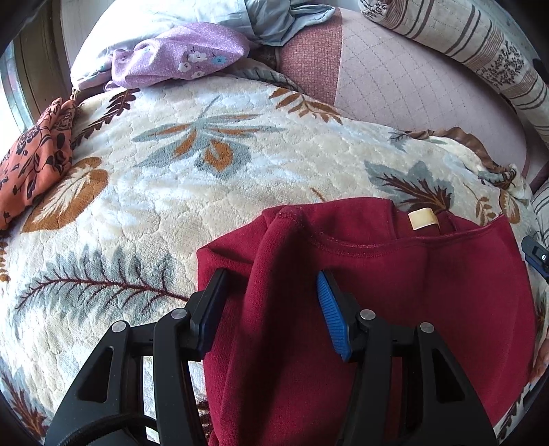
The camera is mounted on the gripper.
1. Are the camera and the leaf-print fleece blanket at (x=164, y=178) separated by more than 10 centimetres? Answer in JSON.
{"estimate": true}
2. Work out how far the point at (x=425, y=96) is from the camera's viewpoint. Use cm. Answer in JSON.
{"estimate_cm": 25.0}
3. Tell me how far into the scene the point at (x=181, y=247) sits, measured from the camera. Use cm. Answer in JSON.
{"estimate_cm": 14.3}
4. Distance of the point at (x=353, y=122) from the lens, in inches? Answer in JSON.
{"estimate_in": 10.6}
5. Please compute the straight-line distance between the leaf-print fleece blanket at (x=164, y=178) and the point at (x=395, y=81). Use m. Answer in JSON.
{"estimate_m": 0.375}
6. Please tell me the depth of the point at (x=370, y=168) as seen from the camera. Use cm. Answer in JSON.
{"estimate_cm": 21.4}
